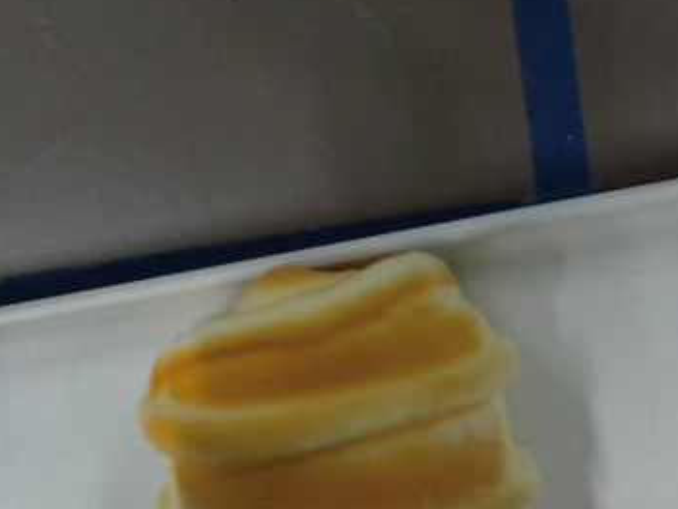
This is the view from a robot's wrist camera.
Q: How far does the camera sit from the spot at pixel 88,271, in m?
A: The spot at pixel 88,271 sits about 0.181 meters away.
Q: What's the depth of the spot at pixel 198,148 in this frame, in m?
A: Somewhere near 0.174 meters.
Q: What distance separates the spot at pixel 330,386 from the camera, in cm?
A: 14.2 centimeters.
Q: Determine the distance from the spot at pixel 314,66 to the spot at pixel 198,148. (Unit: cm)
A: The distance is about 2.7 centimeters.
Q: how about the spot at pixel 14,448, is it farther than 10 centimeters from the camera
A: yes
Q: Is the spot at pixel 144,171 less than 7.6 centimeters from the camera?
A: no
